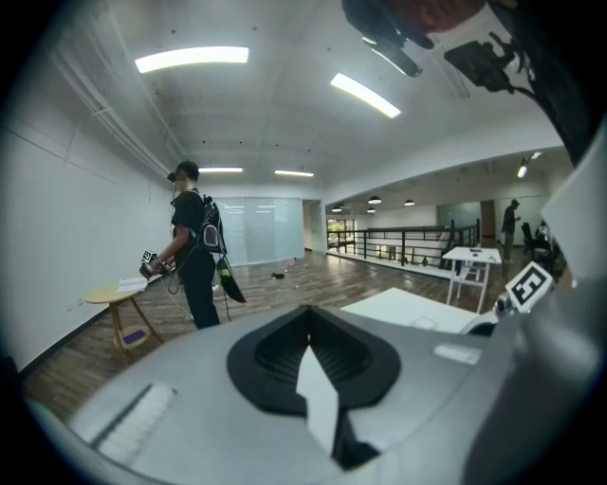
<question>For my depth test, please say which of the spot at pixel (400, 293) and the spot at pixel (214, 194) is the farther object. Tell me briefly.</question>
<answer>Farther: the spot at pixel (214, 194)</answer>
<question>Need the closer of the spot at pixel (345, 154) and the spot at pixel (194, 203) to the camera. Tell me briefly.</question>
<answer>The nearer one is the spot at pixel (194, 203).</answer>
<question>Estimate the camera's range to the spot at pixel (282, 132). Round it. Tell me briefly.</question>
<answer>About 295 cm.</answer>
